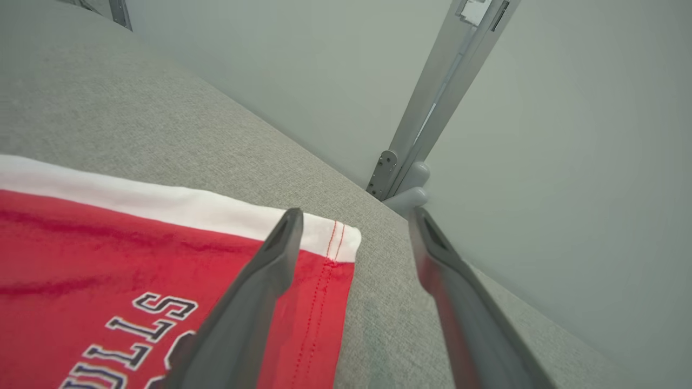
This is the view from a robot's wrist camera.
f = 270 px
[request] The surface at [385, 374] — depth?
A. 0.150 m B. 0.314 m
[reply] A. 0.150 m
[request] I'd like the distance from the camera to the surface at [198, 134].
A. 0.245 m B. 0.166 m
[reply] A. 0.245 m
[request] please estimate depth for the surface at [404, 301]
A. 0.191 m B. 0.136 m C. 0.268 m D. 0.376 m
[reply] A. 0.191 m
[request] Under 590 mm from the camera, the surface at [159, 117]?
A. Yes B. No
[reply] A. Yes
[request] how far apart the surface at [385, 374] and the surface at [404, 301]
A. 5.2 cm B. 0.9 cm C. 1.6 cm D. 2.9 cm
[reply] A. 5.2 cm
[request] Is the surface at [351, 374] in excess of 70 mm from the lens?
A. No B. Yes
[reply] B. Yes
